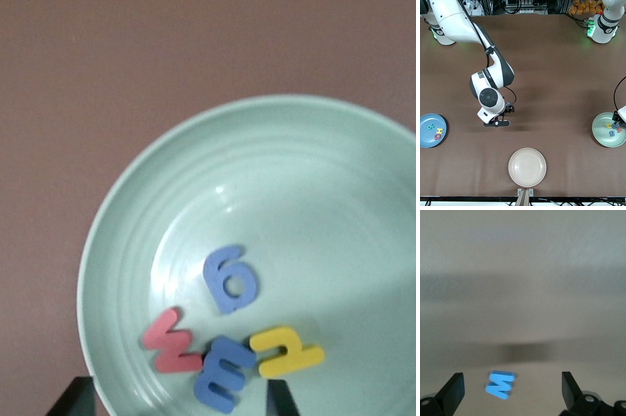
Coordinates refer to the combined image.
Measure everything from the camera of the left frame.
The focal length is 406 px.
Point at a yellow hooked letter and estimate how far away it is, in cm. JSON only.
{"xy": [297, 358], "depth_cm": 20.5}
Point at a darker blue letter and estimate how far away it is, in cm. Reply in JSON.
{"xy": [222, 373], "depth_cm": 21.3}
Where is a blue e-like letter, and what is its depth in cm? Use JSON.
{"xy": [230, 277], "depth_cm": 21.4}
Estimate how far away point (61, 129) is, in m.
0.23
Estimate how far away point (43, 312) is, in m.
0.23
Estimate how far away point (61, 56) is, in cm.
22.9
